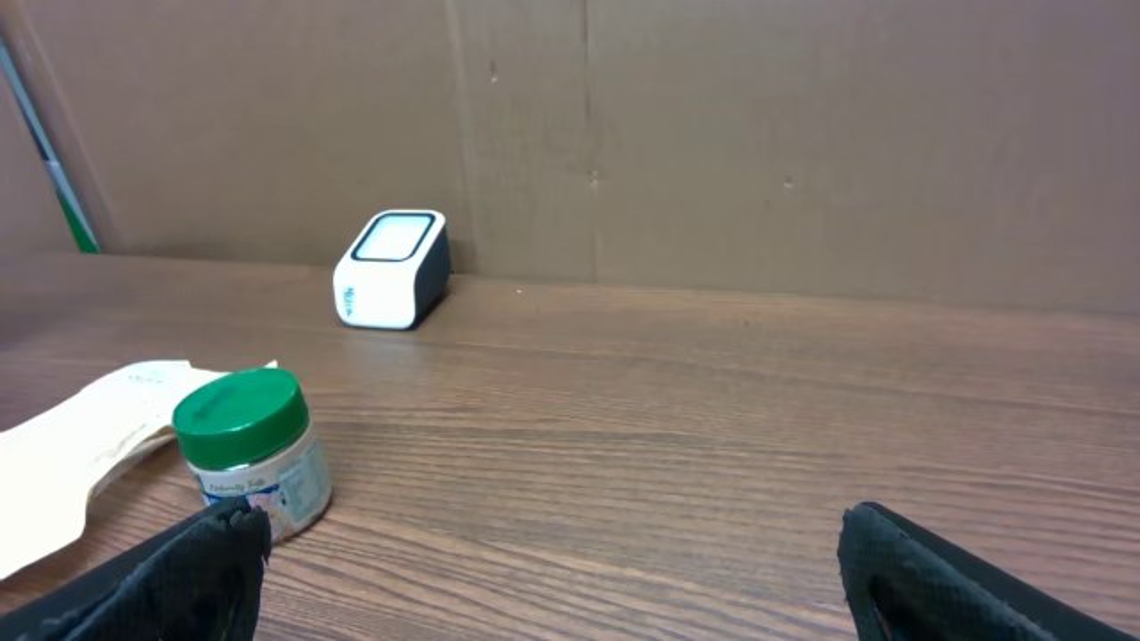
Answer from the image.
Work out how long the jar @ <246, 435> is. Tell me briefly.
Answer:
Tip to tip, the jar @ <246, 435> measures about 0.100 m.
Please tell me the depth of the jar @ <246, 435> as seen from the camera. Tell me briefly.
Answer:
In camera coordinates, the jar @ <246, 435> has a depth of 0.299 m.
